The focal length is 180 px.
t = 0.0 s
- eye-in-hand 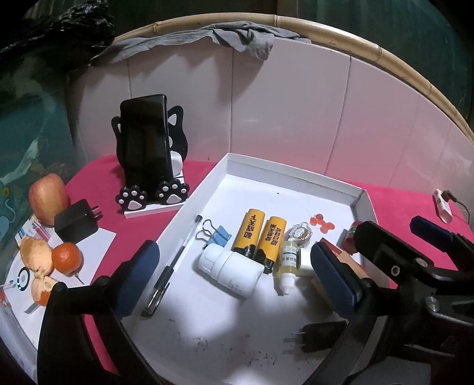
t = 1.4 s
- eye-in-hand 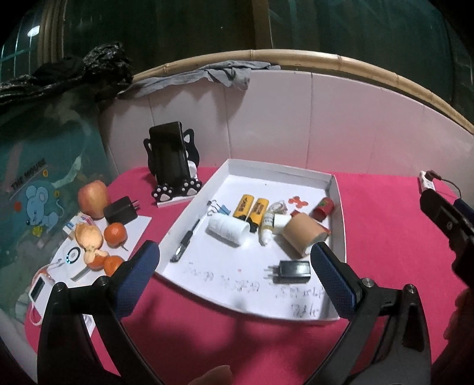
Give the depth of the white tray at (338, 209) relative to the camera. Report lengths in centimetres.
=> 28.7 centimetres.
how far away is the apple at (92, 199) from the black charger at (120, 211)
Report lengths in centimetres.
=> 8.3 centimetres.
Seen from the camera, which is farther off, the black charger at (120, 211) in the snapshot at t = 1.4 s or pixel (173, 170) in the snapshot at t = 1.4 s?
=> Pixel (173, 170) in the snapshot at t = 1.4 s.
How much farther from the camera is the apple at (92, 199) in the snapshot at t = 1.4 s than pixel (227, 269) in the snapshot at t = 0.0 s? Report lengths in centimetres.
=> 14.8 centimetres.
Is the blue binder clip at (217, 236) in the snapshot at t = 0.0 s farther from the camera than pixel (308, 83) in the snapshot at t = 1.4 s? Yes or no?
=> No.
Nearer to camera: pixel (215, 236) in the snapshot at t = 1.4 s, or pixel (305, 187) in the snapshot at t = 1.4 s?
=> Pixel (215, 236) in the snapshot at t = 1.4 s.
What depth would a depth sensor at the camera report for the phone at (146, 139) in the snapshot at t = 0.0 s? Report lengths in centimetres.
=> 23.1 centimetres.
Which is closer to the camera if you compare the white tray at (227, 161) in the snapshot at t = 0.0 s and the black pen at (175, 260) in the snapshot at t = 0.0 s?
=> The black pen.
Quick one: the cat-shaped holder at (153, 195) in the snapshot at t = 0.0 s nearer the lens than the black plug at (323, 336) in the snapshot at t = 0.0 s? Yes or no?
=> No.
